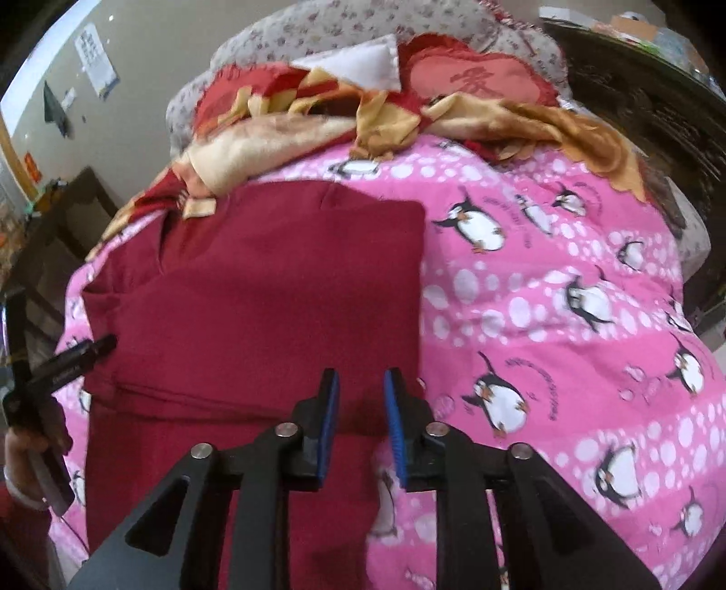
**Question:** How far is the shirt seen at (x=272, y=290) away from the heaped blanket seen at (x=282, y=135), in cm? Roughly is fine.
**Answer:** Approx. 20 cm

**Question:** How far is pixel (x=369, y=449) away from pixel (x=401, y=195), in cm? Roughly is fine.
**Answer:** Approx. 18 cm

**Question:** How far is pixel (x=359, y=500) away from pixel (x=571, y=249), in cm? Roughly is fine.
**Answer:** Approx. 29 cm

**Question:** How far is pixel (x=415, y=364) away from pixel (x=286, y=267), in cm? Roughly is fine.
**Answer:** Approx. 10 cm

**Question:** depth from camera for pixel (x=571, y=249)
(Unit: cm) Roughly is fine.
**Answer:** Approx. 23 cm

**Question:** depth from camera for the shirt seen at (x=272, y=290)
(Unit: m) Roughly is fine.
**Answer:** Approx. 0.17 m

